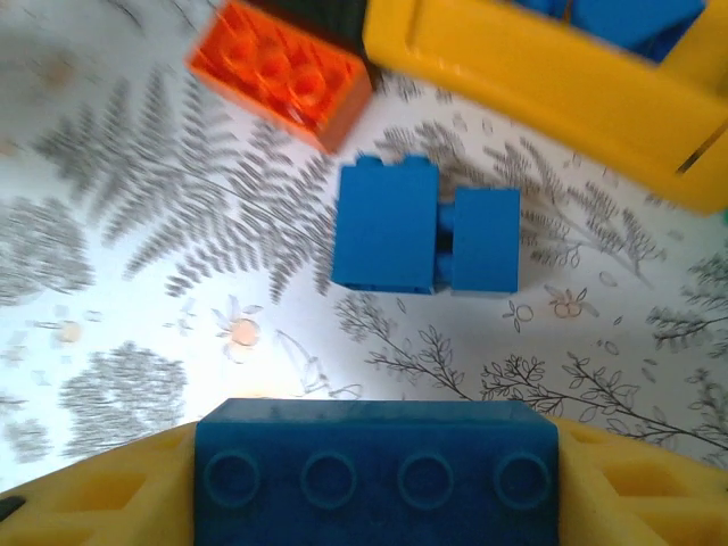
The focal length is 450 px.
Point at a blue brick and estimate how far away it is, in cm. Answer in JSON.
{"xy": [302, 472], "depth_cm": 7.1}
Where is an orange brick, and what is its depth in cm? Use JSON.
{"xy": [297, 80], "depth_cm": 16.2}
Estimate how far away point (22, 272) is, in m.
0.196
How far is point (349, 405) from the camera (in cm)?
8.3
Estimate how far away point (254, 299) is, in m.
0.176
